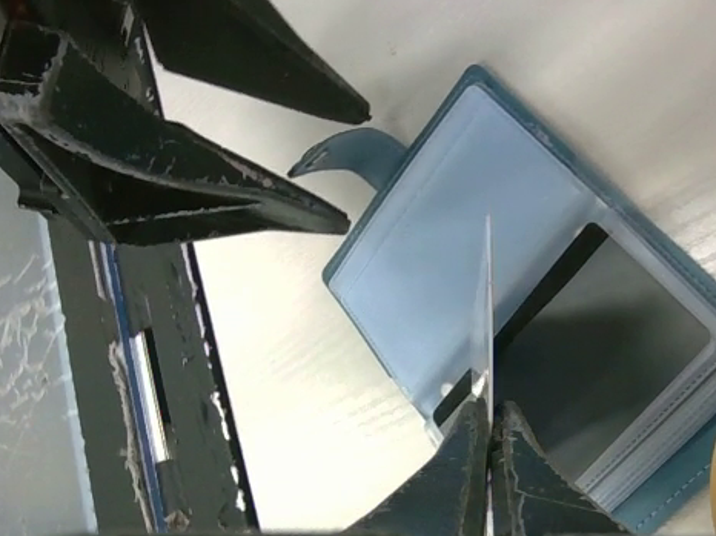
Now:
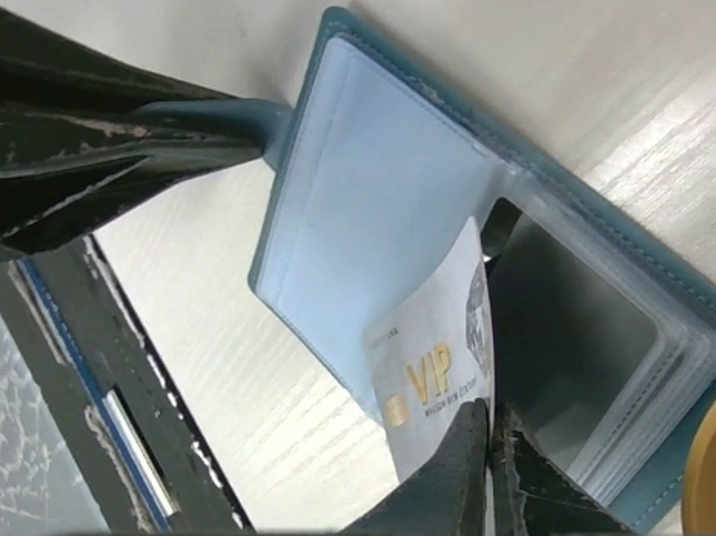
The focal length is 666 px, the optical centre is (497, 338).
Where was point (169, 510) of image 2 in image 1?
[162, 457]
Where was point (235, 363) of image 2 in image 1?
[286, 324]
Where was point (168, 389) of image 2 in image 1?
[205, 339]
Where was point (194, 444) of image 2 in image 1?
[214, 394]
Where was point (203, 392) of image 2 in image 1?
[242, 347]
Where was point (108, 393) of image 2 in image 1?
[137, 335]
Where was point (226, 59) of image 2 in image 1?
[371, 69]
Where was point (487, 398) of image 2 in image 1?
on the gripper
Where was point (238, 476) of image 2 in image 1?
[250, 432]
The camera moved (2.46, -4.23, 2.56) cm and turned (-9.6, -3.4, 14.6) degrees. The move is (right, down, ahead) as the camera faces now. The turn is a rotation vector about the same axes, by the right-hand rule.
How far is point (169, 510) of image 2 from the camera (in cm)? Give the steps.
In image 1: (162, 457)
Lens distortion: small
With the camera's turn undone = (162, 457) rotated by (9.6, 3.4, -14.6) degrees = (242, 415)
Parallax in y = 415 - 510 = -95 px
Pixels from centre = 415 - 338 = 77 px
Depth = (focal length * move down - pixels from centre * move ahead) / parallax = (666 * (-4.23) - 77 * 2.56) / (-95) = (-2817.18 - 197.12) / (-95) = -3014.3 / (-95) = 31.7 cm
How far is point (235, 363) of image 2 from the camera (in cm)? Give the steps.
In image 1: (286, 324)
Lens distortion: small
With the camera's turn undone = (286, 324) rotated by (9.6, 3.4, -14.6) degrees = (316, 262)
Parallax in y = 262 - 363 = -101 px
Pixels from centre = 262 - 338 = -76 px
Depth = (focal length * move down - pixels from centre * move ahead) / parallax = (666 * (-4.23) - (-76) * 2.56) / (-101) = (-2817.18 - (-194.56)) / (-101) = -2622.62 / (-101) = 26.0 cm
